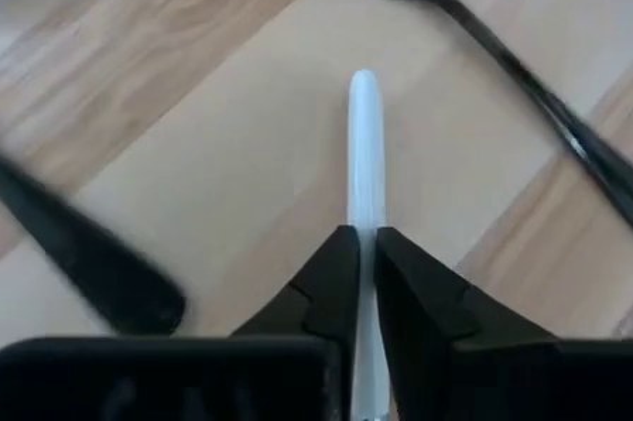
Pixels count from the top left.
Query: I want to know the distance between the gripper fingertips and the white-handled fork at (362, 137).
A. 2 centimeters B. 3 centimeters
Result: B.
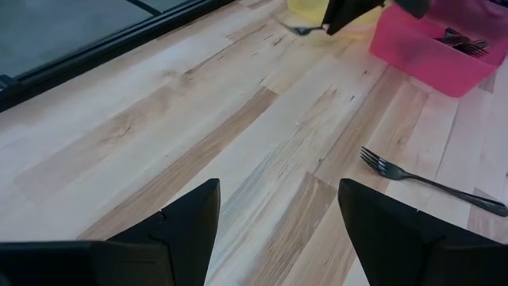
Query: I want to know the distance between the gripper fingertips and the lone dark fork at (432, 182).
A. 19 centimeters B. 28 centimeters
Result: B.
